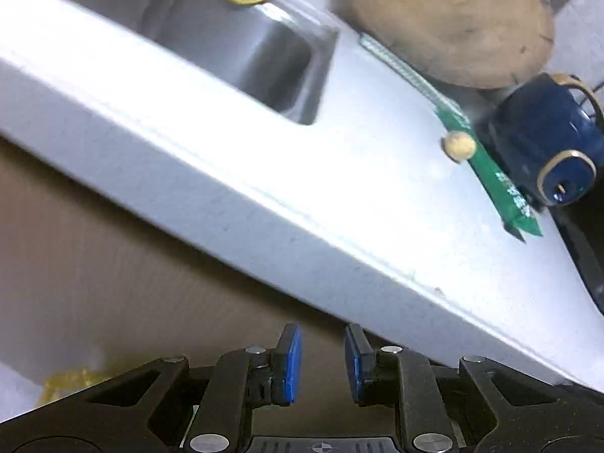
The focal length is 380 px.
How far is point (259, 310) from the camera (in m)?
0.270
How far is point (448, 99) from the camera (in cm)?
63.6
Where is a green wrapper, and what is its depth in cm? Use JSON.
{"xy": [491, 176], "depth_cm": 45.4}
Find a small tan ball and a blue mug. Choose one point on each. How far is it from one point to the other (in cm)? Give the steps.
Small tan ball: at (459, 146), depth ≈ 42.4 cm
Blue mug: at (548, 141), depth ≈ 51.1 cm
Offset across the image ≈ 20.0 cm
Depth offset = 51.1 - 42.4 = 8.7 cm
Straight-line distance = sqrt(offset across the image^2 + depth offset^2) = sqrt(20.0^2 + 8.7^2) = 21.8 cm
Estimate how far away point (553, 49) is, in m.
0.597
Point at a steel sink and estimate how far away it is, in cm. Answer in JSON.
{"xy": [198, 24], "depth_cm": 50.3}
